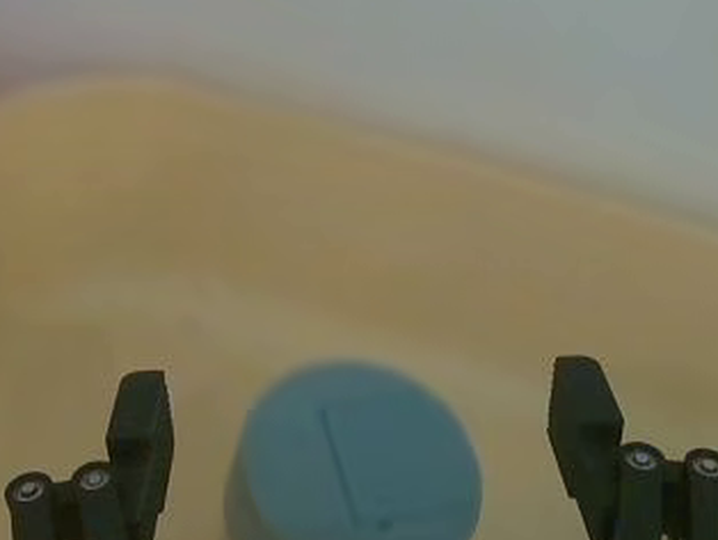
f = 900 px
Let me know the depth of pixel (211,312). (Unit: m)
Estimated at 0.291 m.
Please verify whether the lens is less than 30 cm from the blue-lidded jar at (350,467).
Yes
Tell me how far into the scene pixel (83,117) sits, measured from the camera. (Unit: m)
0.245 m, roughly.
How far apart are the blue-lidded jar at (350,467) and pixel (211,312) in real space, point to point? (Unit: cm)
About 14.8 cm, straight-line.
